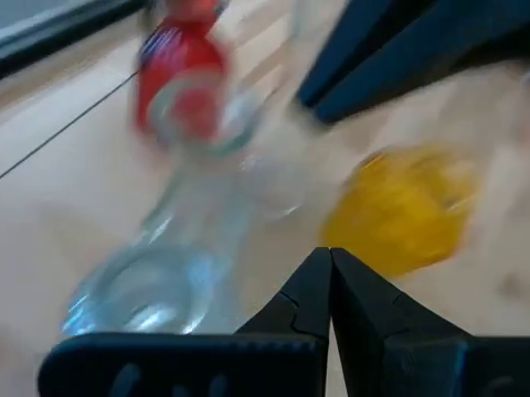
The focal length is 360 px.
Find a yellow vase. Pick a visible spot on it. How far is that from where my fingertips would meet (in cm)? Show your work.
Where the fingertips would meet: pixel (333, 264), depth ≈ 11.0 cm
Yellow vase: pixel (398, 220), depth ≈ 18.5 cm
Forward = object depth - fingertip depth = 18.5 - 11.0 = 7.5 cm
Right of the fingertips ≈ 4.1 cm
Down from the fingertips ≈ -1.0 cm
Distance = √(forward² + right² + down²) = √(7.5² + 4.1² + (-1.0)²) = 8.6 cm
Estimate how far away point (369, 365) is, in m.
0.07
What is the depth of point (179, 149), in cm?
25.7
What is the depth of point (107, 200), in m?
0.23
